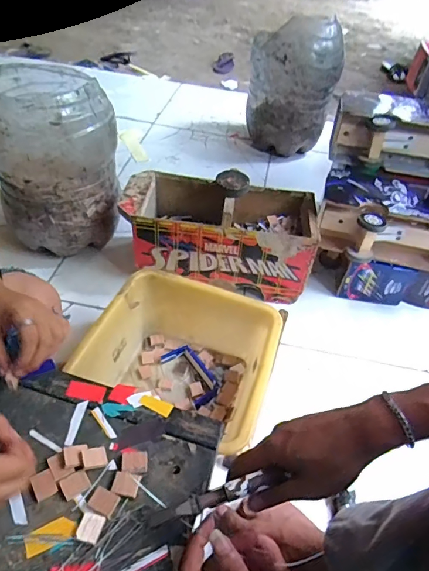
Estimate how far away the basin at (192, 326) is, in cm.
68.6
